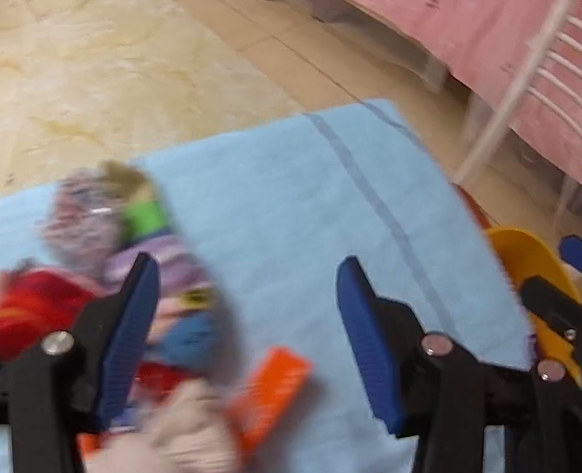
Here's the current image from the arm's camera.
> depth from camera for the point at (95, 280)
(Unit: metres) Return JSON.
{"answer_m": 0.242}
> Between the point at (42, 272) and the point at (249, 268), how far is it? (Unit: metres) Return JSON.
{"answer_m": 0.133}
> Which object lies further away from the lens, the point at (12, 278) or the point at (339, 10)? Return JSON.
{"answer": "point at (339, 10)"}
